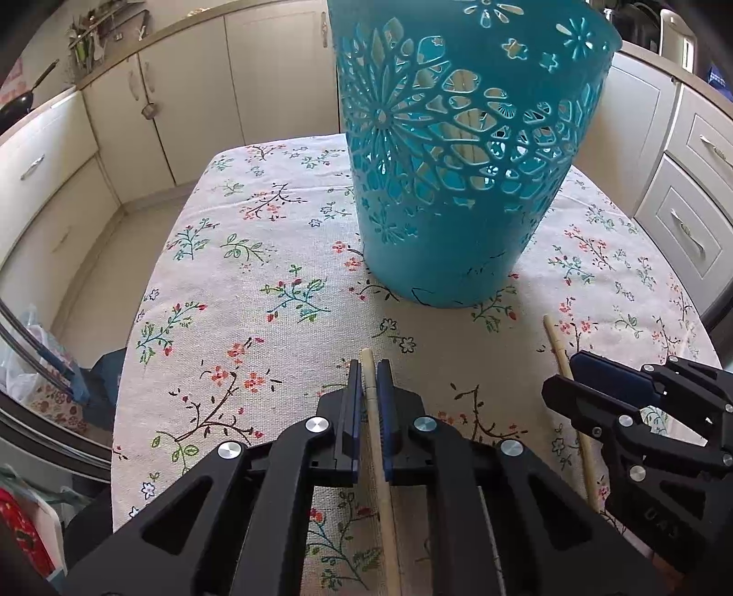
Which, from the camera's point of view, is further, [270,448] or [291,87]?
[291,87]

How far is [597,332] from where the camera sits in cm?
14.0

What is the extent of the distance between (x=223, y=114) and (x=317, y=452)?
1.132 metres

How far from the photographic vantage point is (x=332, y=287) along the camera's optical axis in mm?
163

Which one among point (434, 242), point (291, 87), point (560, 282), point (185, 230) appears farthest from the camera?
point (291, 87)

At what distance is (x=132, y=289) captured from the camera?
0.718 m

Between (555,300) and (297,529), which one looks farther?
(555,300)

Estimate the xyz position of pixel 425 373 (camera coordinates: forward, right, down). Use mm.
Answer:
(130, 29, 36)

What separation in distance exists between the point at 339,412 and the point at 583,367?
0.129 m

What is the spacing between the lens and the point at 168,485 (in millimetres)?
86

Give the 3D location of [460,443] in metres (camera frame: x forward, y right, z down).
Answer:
(0.068, 0.027, 0.041)

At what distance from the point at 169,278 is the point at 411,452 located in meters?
0.186

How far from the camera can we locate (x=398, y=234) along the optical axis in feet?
0.411

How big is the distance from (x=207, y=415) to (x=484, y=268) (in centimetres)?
15.2

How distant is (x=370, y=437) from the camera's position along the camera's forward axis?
11.1 cm

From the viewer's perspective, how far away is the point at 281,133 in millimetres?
901

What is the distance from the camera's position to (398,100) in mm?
74

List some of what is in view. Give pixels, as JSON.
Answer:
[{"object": "chopstick", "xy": [375, 427]}]
